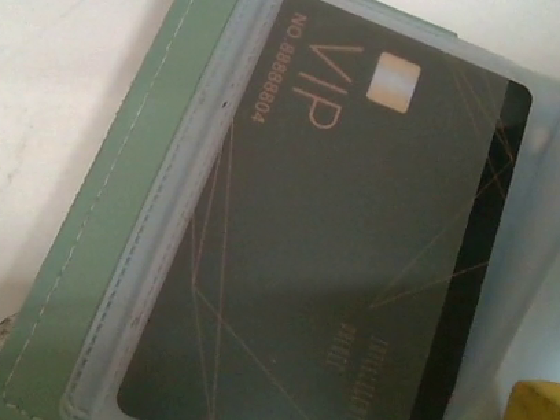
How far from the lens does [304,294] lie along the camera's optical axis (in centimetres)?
9.8

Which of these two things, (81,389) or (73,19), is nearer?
(81,389)

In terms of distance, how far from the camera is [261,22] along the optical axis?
11.1 centimetres

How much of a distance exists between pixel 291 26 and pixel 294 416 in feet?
0.24

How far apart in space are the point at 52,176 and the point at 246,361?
0.171ft

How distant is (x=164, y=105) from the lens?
10.5 centimetres

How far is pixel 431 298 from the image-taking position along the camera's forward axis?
101 mm

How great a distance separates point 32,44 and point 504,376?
11.5cm

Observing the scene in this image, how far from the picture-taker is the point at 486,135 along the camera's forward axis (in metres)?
0.11

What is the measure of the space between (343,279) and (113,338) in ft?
0.14

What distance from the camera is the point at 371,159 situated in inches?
4.14

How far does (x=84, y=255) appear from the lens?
9.6 centimetres

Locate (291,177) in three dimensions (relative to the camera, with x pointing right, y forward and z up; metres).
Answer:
(0.002, 0.103, 0.006)

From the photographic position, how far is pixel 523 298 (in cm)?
10.8

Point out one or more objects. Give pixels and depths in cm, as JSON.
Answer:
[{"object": "sage-green card holder", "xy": [129, 199], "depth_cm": 9.9}]

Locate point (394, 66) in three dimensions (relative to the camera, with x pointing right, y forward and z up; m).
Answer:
(0.023, 0.111, 0.029)

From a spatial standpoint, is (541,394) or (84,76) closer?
(541,394)
